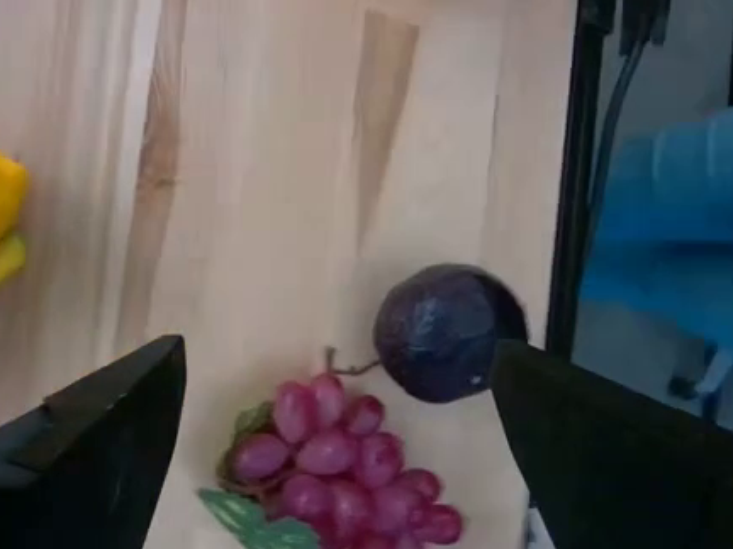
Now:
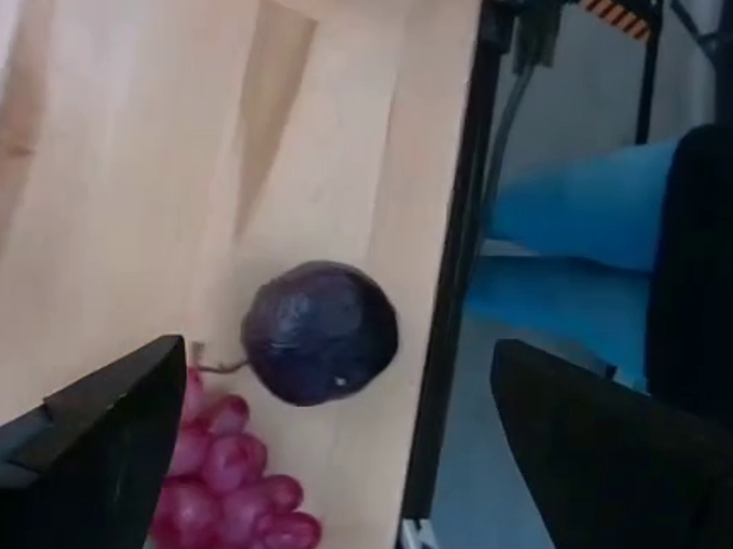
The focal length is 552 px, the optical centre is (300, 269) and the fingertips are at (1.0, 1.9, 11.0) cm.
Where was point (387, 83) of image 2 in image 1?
[490, 83]
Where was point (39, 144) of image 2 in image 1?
[180, 174]
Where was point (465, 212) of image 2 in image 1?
[575, 198]
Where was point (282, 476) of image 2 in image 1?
[420, 471]
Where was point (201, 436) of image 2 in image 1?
[344, 436]
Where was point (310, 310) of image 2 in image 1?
[444, 314]
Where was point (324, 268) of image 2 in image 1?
[451, 272]
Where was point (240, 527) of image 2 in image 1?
[391, 520]
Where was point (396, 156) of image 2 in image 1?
[504, 152]
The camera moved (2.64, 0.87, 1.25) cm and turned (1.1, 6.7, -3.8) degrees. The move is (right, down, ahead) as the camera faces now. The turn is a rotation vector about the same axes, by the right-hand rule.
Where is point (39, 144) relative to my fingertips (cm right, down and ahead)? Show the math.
Match in image 1: (180, 174)
Lens distortion: small
Corrected for the turn = (180, 174) rotated by (-1.1, -6.7, 3.8) degrees = (117, 172)
Shift in x = 117 - 39 = 78 px
Pixels from centre = 117 - 300 = -183 px
Depth = (focal length * move right - pixels from centre * move ahead) / shift = (552 * 2.64 - (-183) * 1.25) / 78 = (1457.28 - (-228.75)) / 78 = 1686.03 / 78 = 21.6 cm
Right of the camera = (x - centre x) * depth / focal length = (39 - 300) * 21.6 / 552 = -10.2 cm
Down from the camera = (y - centre y) * depth / focal length = (144 - 269) * 21.6 / 552 = -4.9 cm
From the fingertips = (right, down, depth) - fingertips = (-10.2, -4.9, 21.6) - (1.0, 1.9, 11.0) = (-11.2, -6.8, 10.6) cm
Is that point where the fingertips would close? no
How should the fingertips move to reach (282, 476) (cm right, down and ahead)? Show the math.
Match in image 1: (420, 471)
Lens distortion: small
Corrected for the turn = (420, 471) rotated by (-1.1, -6.7, 3.8) degrees = (341, 485)
Shift in x = 341 - 282 = 59 px
Pixels from centre = 341 - 300 = 41 px
Depth = (focal length * move right - pixels from centre * move ahead) / shift = (552 * 2.64 - 41 * 1.25) / 59 = (1457.28 - 51.25) / 59 = 1406.03 / 59 = 23.8 cm
Right of the camera = (x - centre x) * depth / focal length = (282 - 300) * 23.8 / 552 = -0.8 cm
Down from the camera = (y - centre y) * depth / focal length = (476 - 269) * 23.8 / 552 = 8.9 cm
From the fingertips = (right, down, depth) - fingertips = (-0.8, 8.9, 23.8) - (1.0, 1.9, 11.0) = (-1.8, 7.0, 12.8) cm
Is that point where the fingertips would close? no
